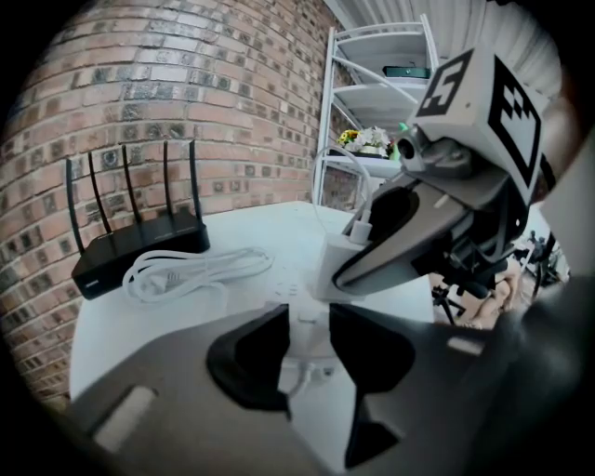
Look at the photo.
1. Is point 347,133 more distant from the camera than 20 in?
yes
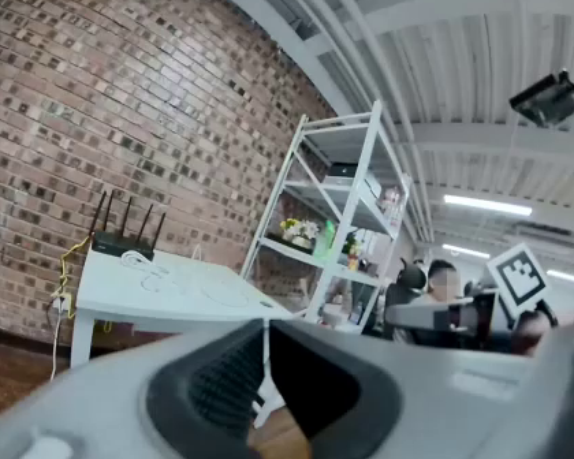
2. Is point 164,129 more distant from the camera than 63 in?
no
